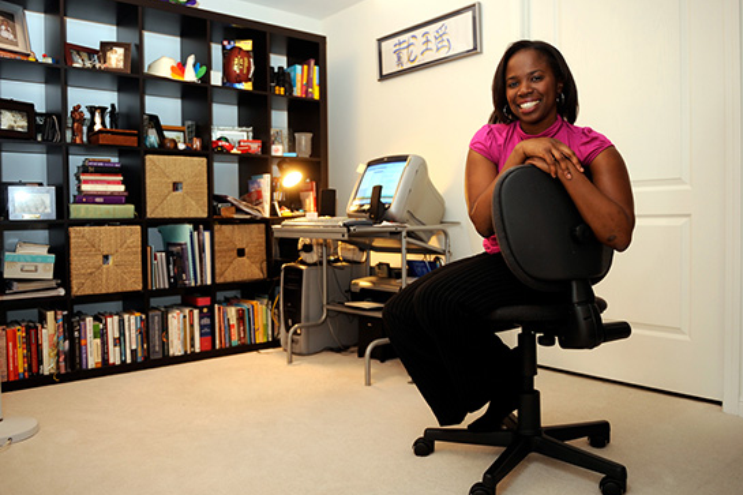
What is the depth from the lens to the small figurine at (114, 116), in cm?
299.8
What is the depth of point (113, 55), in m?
2.949
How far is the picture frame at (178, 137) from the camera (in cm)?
328.7
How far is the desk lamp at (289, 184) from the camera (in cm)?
355.3
